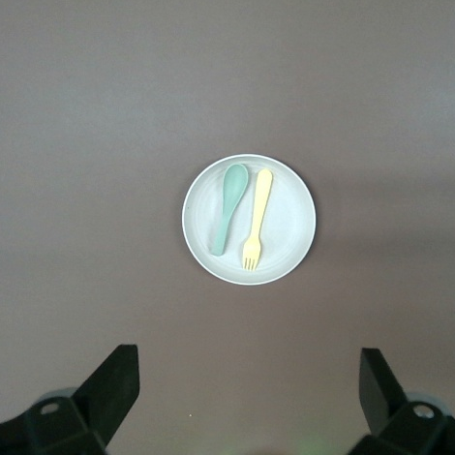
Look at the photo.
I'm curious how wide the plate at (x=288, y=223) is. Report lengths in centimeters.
20.0 cm.

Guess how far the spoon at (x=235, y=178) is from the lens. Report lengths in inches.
21.7 in.

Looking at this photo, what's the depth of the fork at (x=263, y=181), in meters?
0.560 m.

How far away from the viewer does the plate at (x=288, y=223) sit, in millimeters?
582 mm.

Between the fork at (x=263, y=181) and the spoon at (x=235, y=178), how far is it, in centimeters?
4.2 cm.

